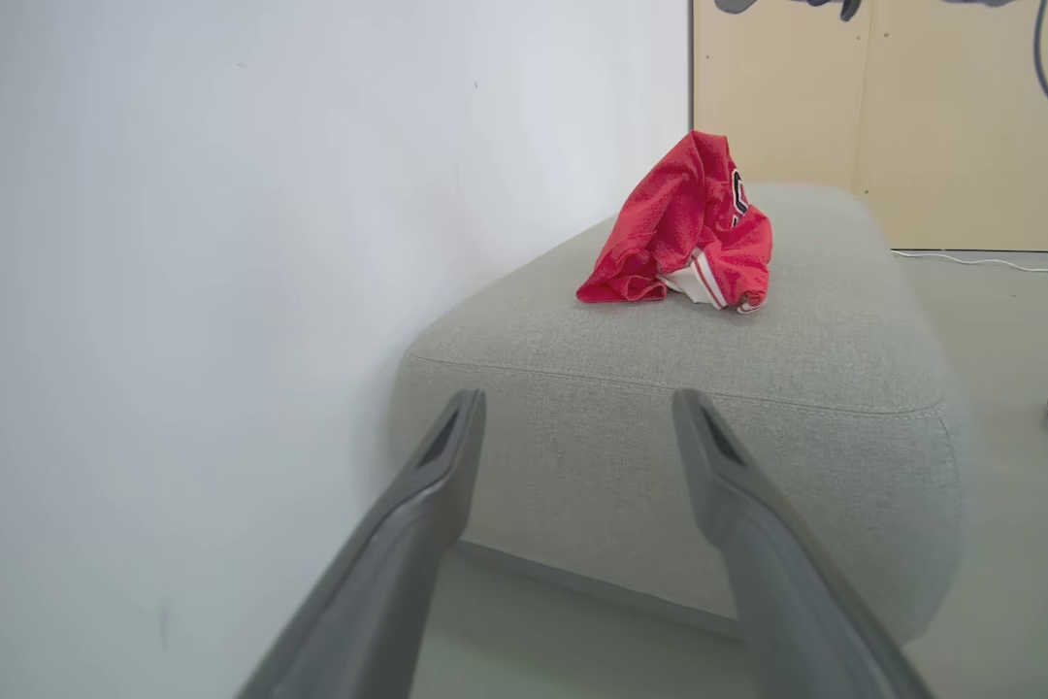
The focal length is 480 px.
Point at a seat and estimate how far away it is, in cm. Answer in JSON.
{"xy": [793, 359], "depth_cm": 36.1}
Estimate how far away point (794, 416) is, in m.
0.340
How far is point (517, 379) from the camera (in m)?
0.422
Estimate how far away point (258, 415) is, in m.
0.429
